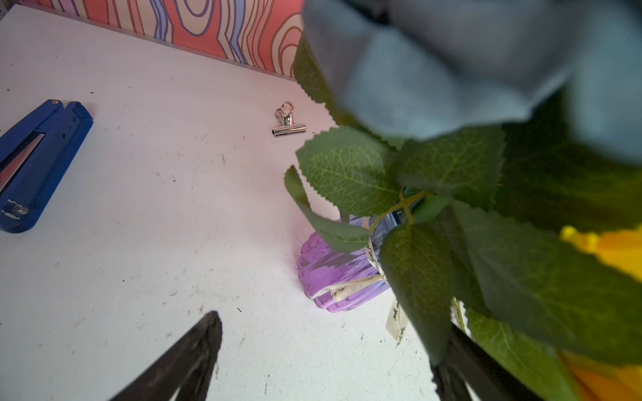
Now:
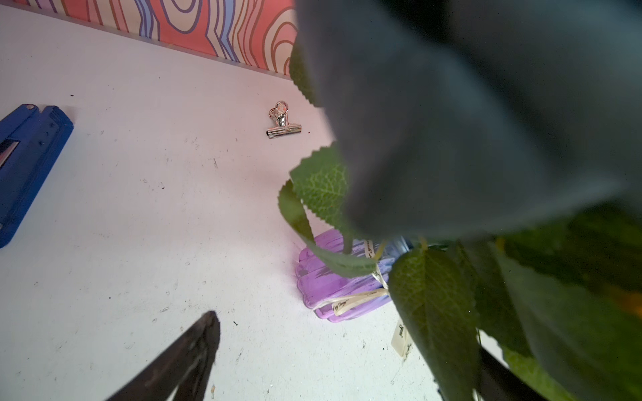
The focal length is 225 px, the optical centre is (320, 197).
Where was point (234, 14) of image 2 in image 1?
[244, 18]
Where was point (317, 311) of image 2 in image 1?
[317, 300]
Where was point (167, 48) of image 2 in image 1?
[180, 50]
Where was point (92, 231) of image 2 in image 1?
[109, 219]
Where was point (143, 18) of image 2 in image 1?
[159, 21]
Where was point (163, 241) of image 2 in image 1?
[173, 230]
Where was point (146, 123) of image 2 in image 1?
[160, 120]
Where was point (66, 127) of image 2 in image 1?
[86, 122]
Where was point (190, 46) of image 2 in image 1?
[201, 49]
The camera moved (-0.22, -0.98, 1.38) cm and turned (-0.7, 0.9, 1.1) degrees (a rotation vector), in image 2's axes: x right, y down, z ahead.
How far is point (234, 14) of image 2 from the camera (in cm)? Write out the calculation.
In image 1: (244, 18)
Lens distortion: small, but non-square pixels can throw off triangulation
Estimated depth: about 39.2 cm
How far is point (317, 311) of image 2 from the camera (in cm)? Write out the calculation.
In image 1: (317, 300)
Lens distortion: small, but non-square pixels can throw off triangulation
Estimated depth: about 29.7 cm
